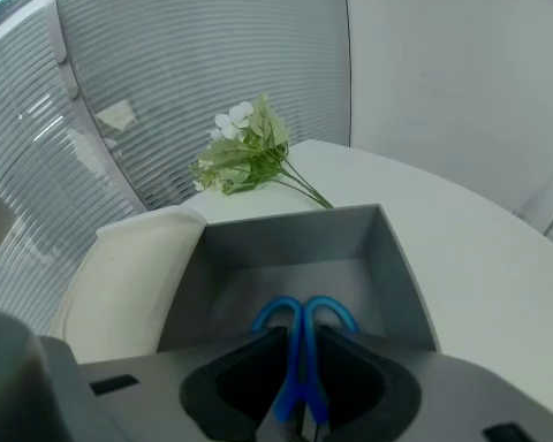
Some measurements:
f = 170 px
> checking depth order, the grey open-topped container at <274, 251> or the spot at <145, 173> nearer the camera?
grey open-topped container at <274, 251>
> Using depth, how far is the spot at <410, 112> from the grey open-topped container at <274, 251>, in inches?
42.3
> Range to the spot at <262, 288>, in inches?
5.7
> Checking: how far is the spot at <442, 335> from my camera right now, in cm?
7.8
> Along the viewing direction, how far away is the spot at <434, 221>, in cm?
15.6
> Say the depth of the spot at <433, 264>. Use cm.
12.2
